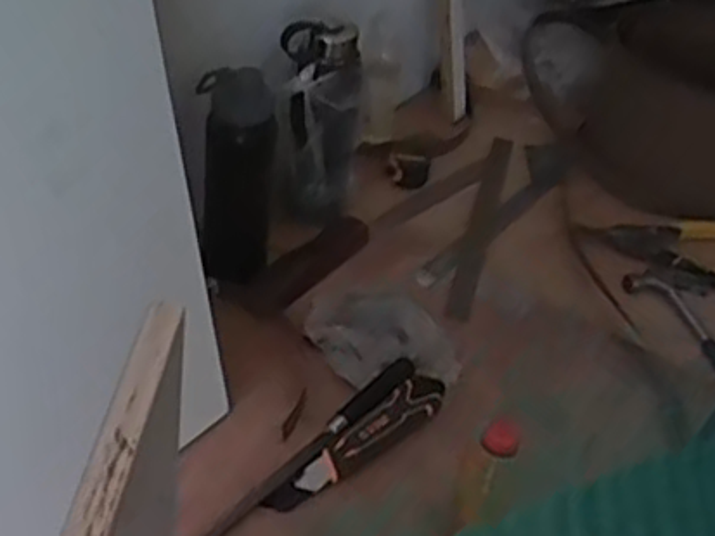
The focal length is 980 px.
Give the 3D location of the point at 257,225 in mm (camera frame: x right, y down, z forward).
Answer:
(-120, -51, 1166)

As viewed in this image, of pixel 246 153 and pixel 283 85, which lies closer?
pixel 246 153

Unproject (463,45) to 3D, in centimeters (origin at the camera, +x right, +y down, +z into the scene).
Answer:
(16.8, -35.4, 156.8)

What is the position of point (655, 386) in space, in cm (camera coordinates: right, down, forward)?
(33.1, 13.2, 110.2)

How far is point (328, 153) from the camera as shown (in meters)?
1.259

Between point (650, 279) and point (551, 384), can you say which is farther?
point (650, 279)

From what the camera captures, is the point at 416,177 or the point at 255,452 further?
the point at 416,177

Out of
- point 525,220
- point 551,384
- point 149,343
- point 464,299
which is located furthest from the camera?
point 525,220

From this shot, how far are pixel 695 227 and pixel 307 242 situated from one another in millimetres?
556

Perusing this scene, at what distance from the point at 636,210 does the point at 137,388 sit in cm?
106.9

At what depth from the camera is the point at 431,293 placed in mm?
1204

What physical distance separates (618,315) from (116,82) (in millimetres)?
680

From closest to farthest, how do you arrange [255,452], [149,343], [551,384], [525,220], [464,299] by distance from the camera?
[149,343] < [255,452] < [551,384] < [464,299] < [525,220]

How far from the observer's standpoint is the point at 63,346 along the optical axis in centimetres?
87.0

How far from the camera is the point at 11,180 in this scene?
0.820m

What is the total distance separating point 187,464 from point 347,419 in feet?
0.550

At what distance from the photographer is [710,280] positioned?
1229 mm

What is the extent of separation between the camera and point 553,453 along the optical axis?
1064mm

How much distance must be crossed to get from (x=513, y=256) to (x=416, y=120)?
0.362m

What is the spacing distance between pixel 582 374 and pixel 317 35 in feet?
1.634

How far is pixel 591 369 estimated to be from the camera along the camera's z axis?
42.97 inches

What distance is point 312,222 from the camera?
1291 millimetres

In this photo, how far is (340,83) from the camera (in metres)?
1.195
